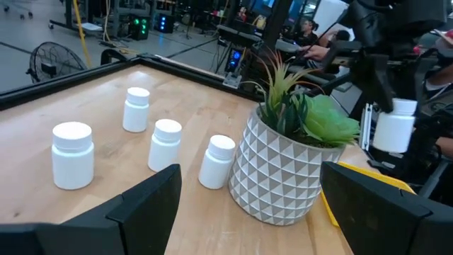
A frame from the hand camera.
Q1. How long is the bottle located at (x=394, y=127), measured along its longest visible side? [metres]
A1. Roughly 0.076 m at its longest.

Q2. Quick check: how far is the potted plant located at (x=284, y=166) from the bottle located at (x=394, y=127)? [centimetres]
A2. I'd say 17.3 cm.

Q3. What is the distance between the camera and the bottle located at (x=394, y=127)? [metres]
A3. Roughly 0.307 m from the viewpoint.

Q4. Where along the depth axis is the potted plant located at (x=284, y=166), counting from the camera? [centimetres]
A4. About 26.4 cm from the camera.

